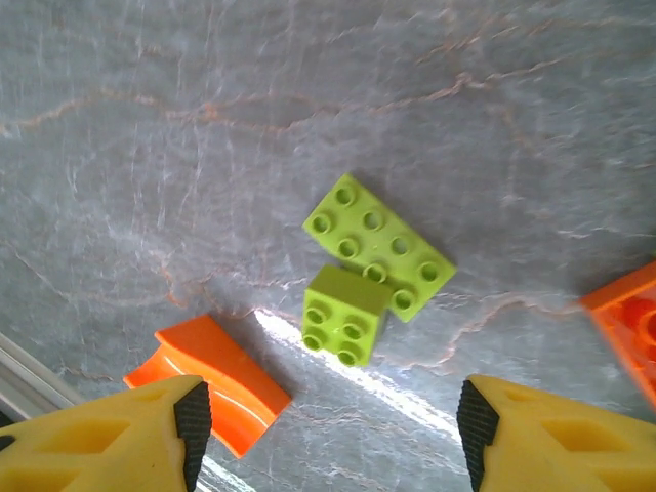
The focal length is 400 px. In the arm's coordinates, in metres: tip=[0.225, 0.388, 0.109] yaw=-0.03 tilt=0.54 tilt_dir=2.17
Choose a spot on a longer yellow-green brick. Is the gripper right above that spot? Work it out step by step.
Longer yellow-green brick: at (379, 246)
Spot straight below the gripper: (397, 320)
Offset right in the image ≈ -0.008 m
Offset up in the image ≈ 0.032 m
Image right, in the arm's axes = (cos(yaw), sin(yaw)) = (cos(-0.03), sin(-0.03)) = (1.000, -0.030)
Image up, in the arm's axes = (-sin(yaw), cos(yaw)) = (0.030, 1.000)
Move = offset right × image right + offset up × image up = -0.008 × (1.000, -0.030) + 0.032 × (0.030, 1.000) = (-0.007, 0.032) m
Target = tip + move = (0.225, 0.388) + (-0.007, 0.032) = (0.218, 0.420) m
Distance to move = √((-0.007)² + 0.032²) = 0.033 m
Lined up (within 0.02 m)? 0.033 ≥ 0.02, so no
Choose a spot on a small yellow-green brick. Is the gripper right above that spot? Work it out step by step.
Small yellow-green brick: at (343, 313)
Spot straight below the gripper: (397, 320)
Offset right in the image ≈ -0.017 m
Offset up in the image ≈ 0.006 m
Image right, in the arm's axes = (cos(yaw), sin(yaw)) = (cos(-0.03), sin(-0.03)) = (1.000, -0.030)
Image up, in the arm's axes = (-sin(yaw), cos(yaw)) = (0.030, 1.000)
Move = offset right × image right + offset up × image up = -0.017 × (1.000, -0.030) + 0.006 × (0.030, 1.000) = (-0.017, 0.007) m
Target = tip + move = (0.225, 0.388) + (-0.017, 0.007) = (0.208, 0.395) m
Distance to move = √((-0.017)² + 0.007²) = 0.018 m
Lined up (within 0.02 m)? 0.018 < 0.02, so yes
